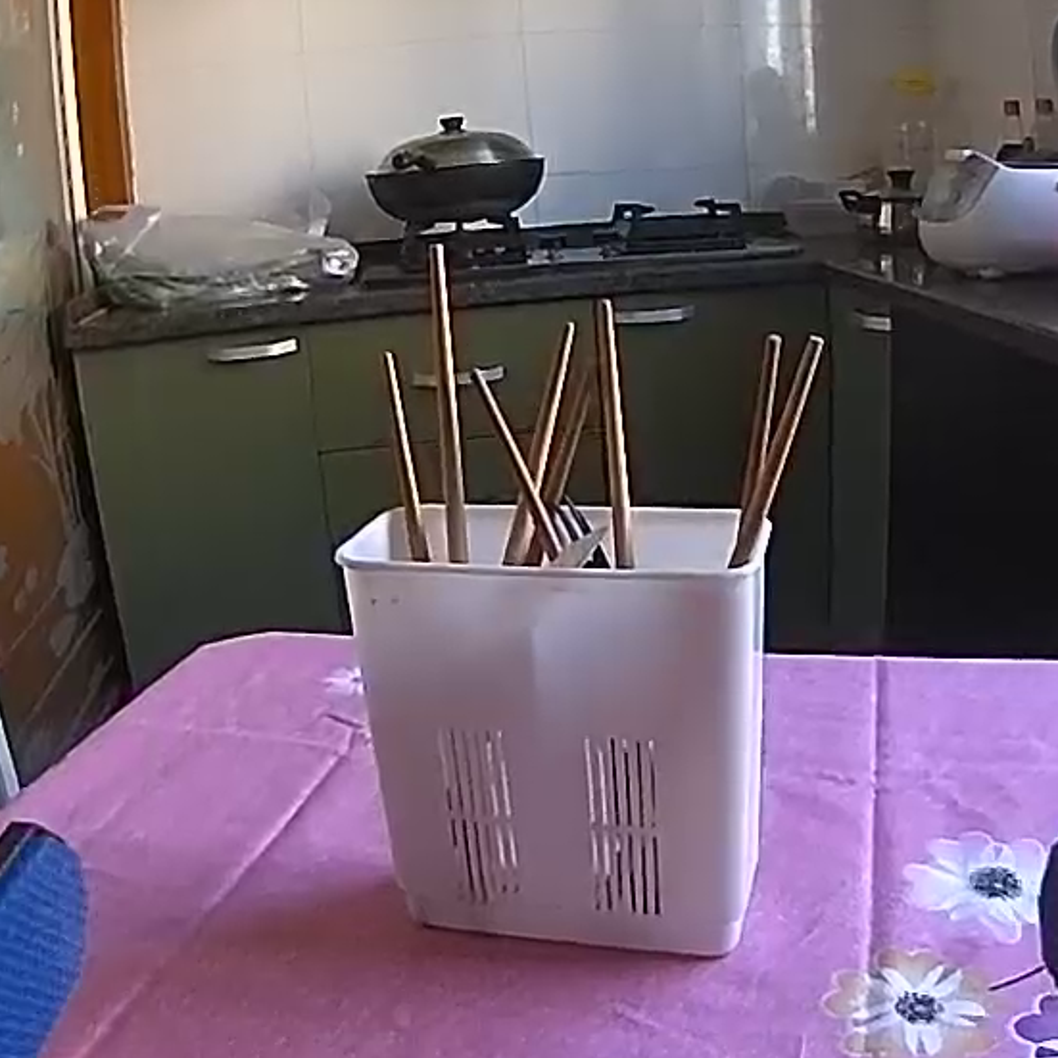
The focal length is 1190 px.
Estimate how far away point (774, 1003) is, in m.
0.387
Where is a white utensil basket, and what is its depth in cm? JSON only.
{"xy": [563, 724], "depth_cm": 39.3}
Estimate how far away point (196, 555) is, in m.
1.959
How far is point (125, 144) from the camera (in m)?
2.226
